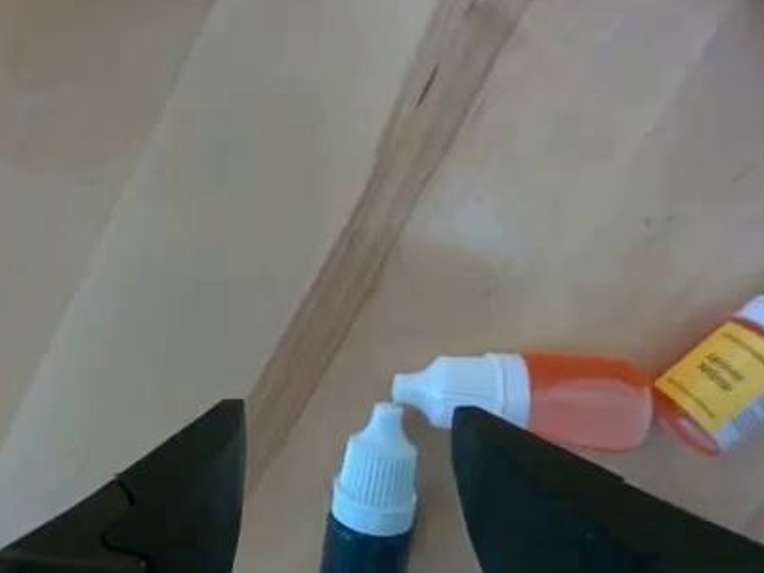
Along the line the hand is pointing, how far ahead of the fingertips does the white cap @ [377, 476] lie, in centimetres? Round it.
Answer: 1 centimetre
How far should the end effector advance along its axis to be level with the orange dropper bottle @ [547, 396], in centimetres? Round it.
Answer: 1 centimetre
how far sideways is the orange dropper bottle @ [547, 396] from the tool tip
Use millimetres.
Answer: 38 millimetres to the right
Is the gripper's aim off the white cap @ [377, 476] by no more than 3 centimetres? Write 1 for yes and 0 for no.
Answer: 1
